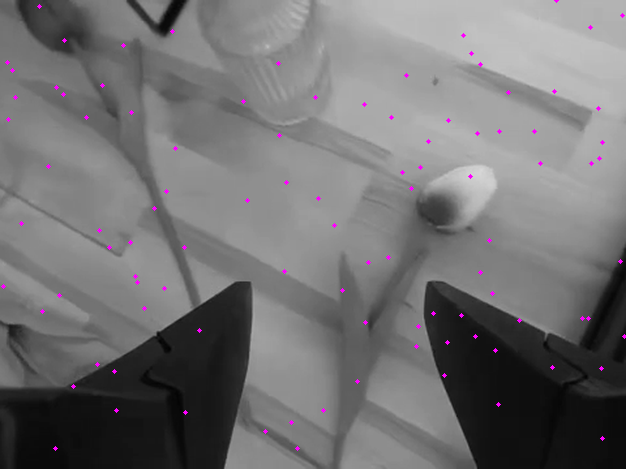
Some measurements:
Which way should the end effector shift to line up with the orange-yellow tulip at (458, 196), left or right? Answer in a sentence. In the photo, the orange-yellow tulip at (458, 196) is found to the right of the gripper.
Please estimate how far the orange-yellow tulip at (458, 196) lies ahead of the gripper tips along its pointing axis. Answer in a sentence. The forward distance from the fingertips along the gripper's axis to the orange-yellow tulip at (458, 196) is 5.4 inches.
